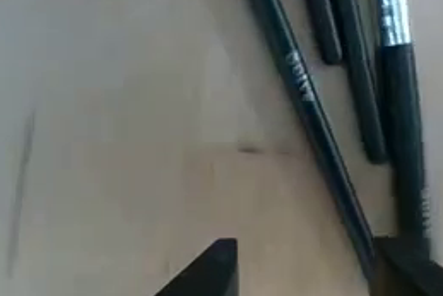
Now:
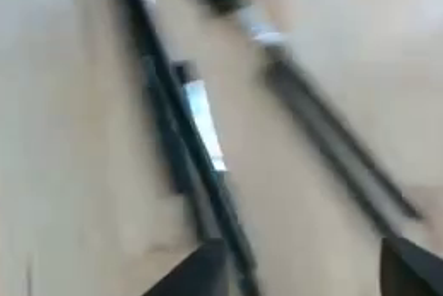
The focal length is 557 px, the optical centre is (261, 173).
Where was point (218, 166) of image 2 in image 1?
[389, 37]
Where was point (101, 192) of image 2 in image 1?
[182, 24]
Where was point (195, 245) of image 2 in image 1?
[315, 162]
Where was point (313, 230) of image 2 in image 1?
out of view
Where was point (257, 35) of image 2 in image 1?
out of view
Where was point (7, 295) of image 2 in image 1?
out of view
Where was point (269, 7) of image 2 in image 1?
out of view
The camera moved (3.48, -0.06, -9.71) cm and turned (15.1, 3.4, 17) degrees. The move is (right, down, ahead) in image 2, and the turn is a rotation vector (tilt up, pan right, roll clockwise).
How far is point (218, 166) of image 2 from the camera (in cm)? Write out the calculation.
Same point in image 1: (389, 37)
Lens distortion: small
Corrected for the turn = (389, 37) rotated by (-15.1, -3.4, -17) degrees = (329, 160)
Parallax in x = 329 − 218 = 111 px
Pixels from centre = 329 − 261 = 68 px
Depth = (focal length × move right − pixels from centre × move ahead) / parallax = (557 × 3.48 − 68 × (-9.71)) / 111 = (1938.36 − (-660.28)) / 111 = 2598.64 / 111 = 23.4 cm
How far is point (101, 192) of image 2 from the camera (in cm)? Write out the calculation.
Same point in image 1: (182, 24)
Lens distortion: small
Corrected for the turn = (182, 24) rotated by (-15.1, -3.4, -17) degrees = (133, 205)
Parallax in x = 133 − 101 = 32 px
Pixels from centre = 133 − 261 = -128 px
Depth = (focal length × move right − pixels from centre × move ahead) / parallax = (557 × 3.48 − (-128) × (-9.71)) / 32 = (1938.36 − 1242.88) / 32 = 695.48 / 32 = 21.7 cm
